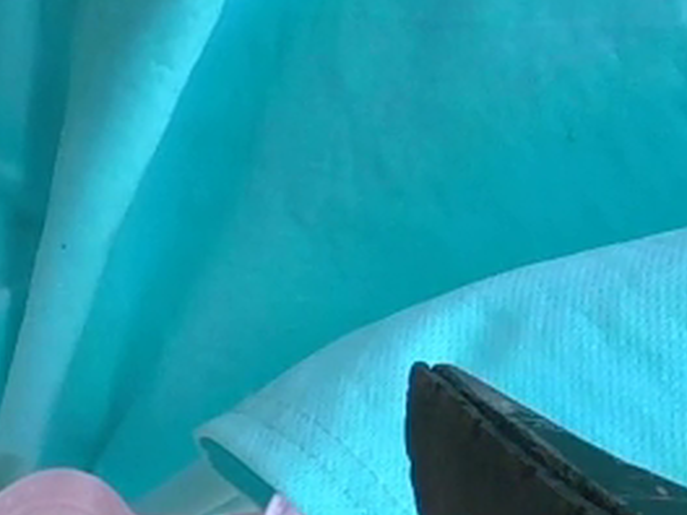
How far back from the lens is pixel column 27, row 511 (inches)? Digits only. 11.9
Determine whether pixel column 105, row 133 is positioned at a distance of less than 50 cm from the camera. yes
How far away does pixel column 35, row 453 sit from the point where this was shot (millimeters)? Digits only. 390
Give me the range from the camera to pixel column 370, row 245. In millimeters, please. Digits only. 328
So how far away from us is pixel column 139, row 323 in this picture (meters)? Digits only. 0.391
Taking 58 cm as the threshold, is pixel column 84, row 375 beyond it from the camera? no
